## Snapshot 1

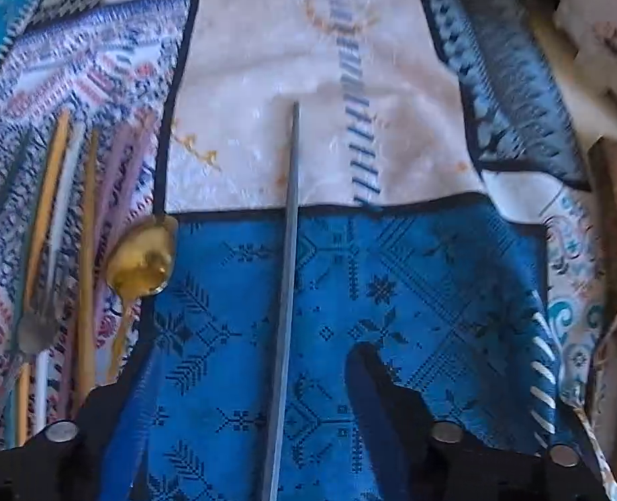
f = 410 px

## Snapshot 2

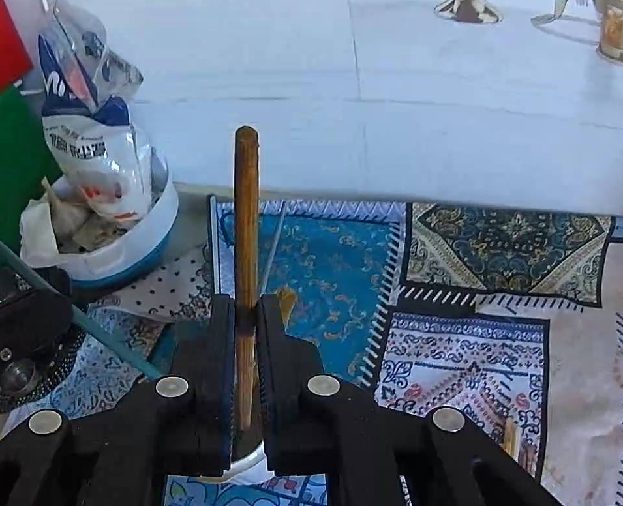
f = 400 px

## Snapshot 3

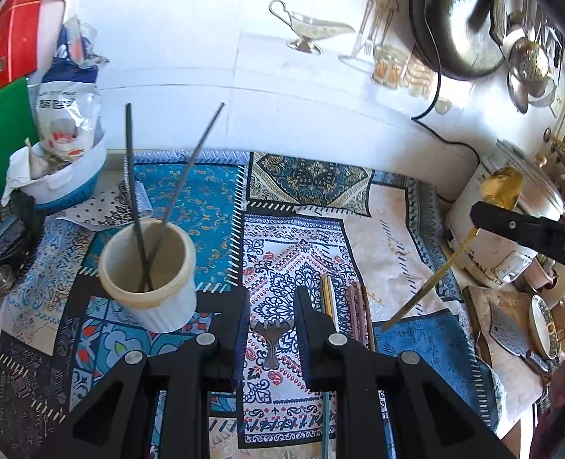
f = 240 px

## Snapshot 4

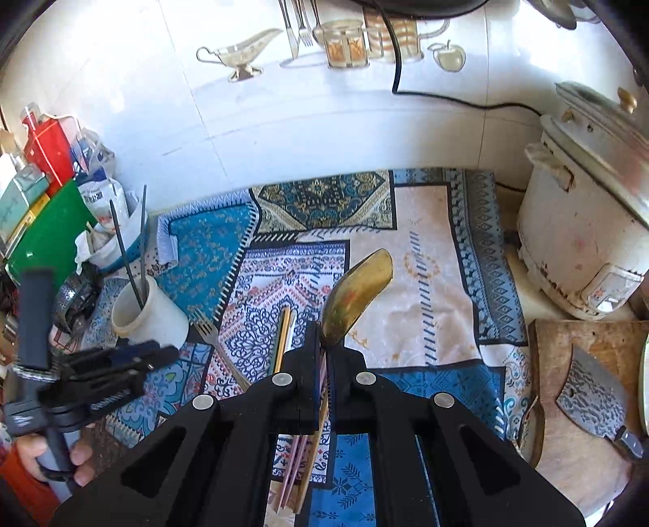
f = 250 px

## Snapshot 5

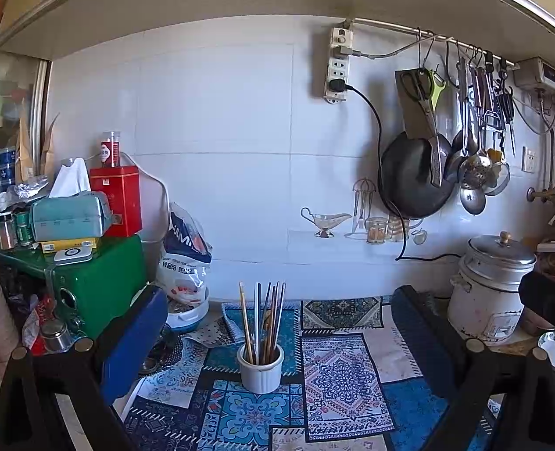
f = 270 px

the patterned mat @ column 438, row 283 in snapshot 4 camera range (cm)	30
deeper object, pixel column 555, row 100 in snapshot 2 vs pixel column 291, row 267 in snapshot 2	pixel column 291, row 267 in snapshot 2
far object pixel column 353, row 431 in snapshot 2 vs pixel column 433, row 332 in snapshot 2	pixel column 433, row 332 in snapshot 2
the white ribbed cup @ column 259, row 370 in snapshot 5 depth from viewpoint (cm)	46
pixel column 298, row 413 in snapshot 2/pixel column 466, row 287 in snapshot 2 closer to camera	pixel column 298, row 413 in snapshot 2
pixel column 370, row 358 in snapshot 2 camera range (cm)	38
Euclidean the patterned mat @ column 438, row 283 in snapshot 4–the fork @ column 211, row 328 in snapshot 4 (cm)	32
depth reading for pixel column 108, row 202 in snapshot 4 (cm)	35
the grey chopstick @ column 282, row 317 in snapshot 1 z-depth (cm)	18
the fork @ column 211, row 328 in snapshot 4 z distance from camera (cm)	33
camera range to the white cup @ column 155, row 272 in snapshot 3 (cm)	22
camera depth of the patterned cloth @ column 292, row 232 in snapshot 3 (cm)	38
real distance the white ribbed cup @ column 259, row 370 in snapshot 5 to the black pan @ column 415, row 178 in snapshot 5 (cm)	55
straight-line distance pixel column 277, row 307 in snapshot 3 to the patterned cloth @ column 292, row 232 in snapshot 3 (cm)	13
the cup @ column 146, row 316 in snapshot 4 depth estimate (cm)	25
